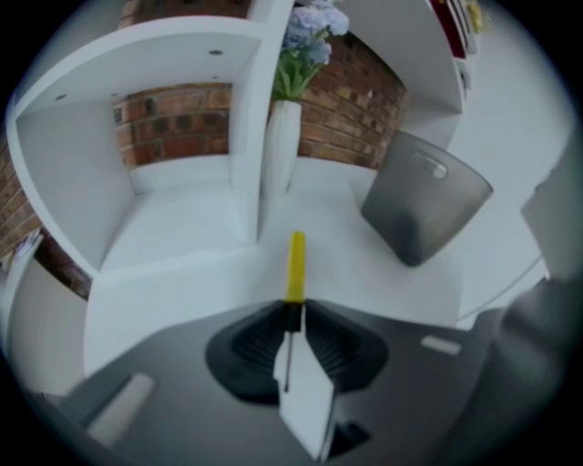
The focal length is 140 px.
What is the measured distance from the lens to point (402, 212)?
252mm

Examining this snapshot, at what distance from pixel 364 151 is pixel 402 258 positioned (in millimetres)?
545

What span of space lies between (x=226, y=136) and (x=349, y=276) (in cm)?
45.6

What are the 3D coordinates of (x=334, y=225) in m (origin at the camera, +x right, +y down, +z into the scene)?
(0.095, -0.021, 0.303)

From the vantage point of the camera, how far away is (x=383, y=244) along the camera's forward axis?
294 mm

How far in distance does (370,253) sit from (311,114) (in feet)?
1.468

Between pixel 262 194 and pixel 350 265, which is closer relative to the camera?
pixel 350 265

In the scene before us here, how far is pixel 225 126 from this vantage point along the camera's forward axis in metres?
0.294

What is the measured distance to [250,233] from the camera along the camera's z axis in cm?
19.4

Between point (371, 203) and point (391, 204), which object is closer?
point (391, 204)

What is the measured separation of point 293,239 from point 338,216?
0.729ft

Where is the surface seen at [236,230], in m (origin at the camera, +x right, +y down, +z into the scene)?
(-0.096, -0.006, 0.223)

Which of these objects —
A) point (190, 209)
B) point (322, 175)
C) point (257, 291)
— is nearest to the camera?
point (257, 291)

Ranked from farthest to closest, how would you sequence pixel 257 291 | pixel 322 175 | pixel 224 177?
1. pixel 322 175
2. pixel 224 177
3. pixel 257 291

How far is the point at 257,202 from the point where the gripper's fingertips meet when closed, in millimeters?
118

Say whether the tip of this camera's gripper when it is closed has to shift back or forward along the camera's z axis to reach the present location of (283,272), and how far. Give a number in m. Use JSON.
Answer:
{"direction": "forward", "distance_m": 0.083}

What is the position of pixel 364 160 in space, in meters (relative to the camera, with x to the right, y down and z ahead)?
(0.361, -0.372, 0.595)

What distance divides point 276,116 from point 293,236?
0.736 ft

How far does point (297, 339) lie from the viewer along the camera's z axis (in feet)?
0.460

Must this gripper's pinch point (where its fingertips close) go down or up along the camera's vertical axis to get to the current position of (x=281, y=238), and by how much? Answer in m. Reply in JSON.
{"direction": "up", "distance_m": 0.047}

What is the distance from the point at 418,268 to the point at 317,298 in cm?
28.4

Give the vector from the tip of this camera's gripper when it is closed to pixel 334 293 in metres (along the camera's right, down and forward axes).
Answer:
(0.053, 0.033, 0.075)

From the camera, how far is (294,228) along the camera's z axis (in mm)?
264

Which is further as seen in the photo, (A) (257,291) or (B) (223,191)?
(B) (223,191)

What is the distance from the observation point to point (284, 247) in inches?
8.92

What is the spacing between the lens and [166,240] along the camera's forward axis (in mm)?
171

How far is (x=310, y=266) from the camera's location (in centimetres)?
21.1
